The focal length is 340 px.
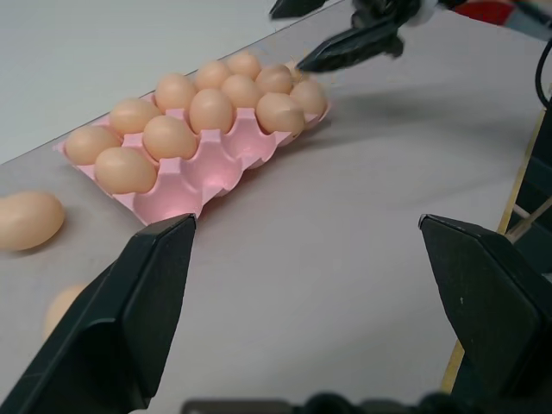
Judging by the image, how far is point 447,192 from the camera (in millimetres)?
324

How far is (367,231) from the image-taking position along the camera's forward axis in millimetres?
284

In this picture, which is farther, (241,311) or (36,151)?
(36,151)

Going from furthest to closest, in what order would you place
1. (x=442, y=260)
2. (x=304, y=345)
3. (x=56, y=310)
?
(x=304, y=345), (x=56, y=310), (x=442, y=260)

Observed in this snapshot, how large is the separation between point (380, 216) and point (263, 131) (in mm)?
132

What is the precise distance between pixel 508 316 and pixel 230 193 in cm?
25.1

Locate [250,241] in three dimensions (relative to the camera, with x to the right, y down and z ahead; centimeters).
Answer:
(-2.0, 2.5, 26.7)

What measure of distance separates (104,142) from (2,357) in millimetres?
157

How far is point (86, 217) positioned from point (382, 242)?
23.7cm

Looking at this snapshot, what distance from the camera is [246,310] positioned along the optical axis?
0.752 ft

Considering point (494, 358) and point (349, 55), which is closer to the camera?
point (494, 358)

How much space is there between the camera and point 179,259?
0.086 meters

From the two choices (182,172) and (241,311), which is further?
(182,172)

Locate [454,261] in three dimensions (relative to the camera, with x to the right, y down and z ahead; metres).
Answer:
(0.045, 0.013, 0.085)

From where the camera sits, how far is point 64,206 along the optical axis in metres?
0.271

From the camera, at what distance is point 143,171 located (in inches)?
10.06

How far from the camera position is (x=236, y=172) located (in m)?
0.279

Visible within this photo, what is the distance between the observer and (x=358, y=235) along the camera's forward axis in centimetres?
28.0

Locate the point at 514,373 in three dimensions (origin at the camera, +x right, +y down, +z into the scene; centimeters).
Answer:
(4.6, 3.2, 6.4)

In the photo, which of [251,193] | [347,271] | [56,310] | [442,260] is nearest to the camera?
[442,260]

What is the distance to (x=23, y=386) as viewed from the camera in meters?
0.052

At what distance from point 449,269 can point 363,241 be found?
0.190 m

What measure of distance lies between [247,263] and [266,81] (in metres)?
0.199
